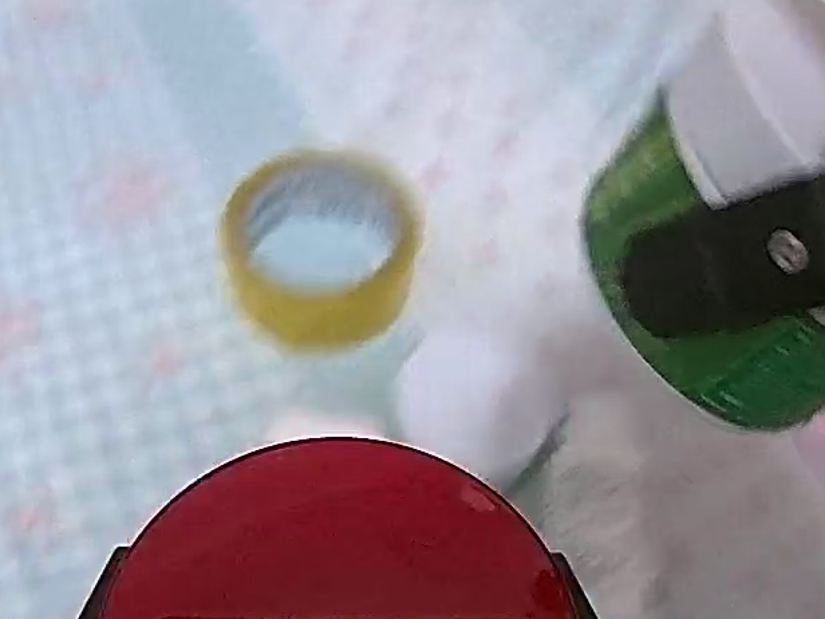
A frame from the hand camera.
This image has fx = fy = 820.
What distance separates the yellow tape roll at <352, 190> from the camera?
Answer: ~45.7 cm
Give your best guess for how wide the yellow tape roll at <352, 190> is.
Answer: ~9.7 cm
